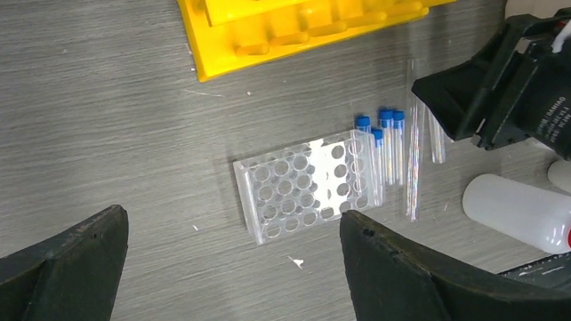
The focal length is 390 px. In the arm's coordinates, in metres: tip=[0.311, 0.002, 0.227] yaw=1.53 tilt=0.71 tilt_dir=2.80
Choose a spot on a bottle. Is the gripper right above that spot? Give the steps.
Bottle: pixel (542, 216)
Where the gripper would land: (178, 140)
Gap right in the image ≈ 0.334 m
Gap up in the image ≈ -0.072 m
Image right, in the arm's axes = (cos(yaw), sin(yaw)) = (cos(1.53), sin(1.53)) = (0.041, 0.999)
Image up, in the arm's axes = (-sin(yaw), cos(yaw)) = (-0.999, 0.041)
Move = gap right · image right + gap up · image up = 0.334 · (0.041, 0.999) + (-0.072) · (-0.999, 0.041) = (0.086, 0.331) m
Goal = tip + move = (0.311, 0.002) + (0.086, 0.331) = (0.397, 0.333) m
Length of the move = √(0.086² + 0.331²) = 0.342 m
Lined up (within 0.02 m)? 0.342 ≥ 0.02, so no
